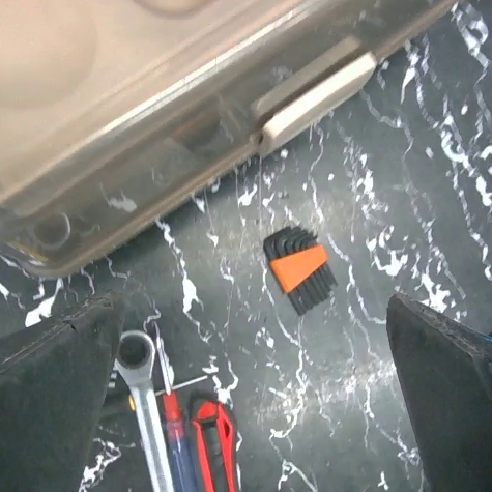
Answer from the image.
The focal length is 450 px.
Q1. Distance from the jaw tips to the screwdriver at [175, 429] along the approach axis, in cm? Format: JSON
A1. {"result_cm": 4.4}

Q2. After a 2 centimetres push forward along its pointing axis, is the end effector still shy of the red utility knife at [211, 414]? Format: JSON
A2. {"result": true}

Q3. The toolbox lid at [31, 73] closer than 7 centimetres to the fingertips? Format: JSON
A3. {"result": false}

Q4. The red utility knife at [211, 414], relative to the gripper: left side or right side? Format: JSON
A4. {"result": "left"}

